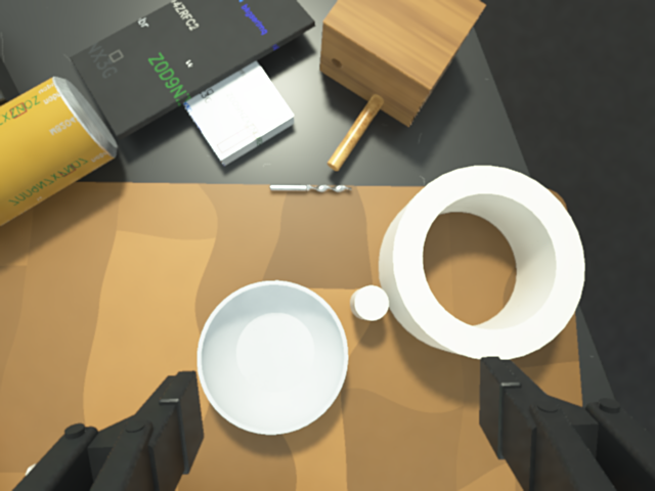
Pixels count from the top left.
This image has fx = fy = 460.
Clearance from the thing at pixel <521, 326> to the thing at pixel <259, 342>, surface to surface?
34 millimetres
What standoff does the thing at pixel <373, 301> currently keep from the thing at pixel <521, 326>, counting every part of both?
3 millimetres
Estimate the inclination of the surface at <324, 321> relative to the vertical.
32 degrees
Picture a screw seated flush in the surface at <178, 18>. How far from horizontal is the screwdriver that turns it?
77 degrees
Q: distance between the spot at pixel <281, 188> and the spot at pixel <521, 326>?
164 millimetres
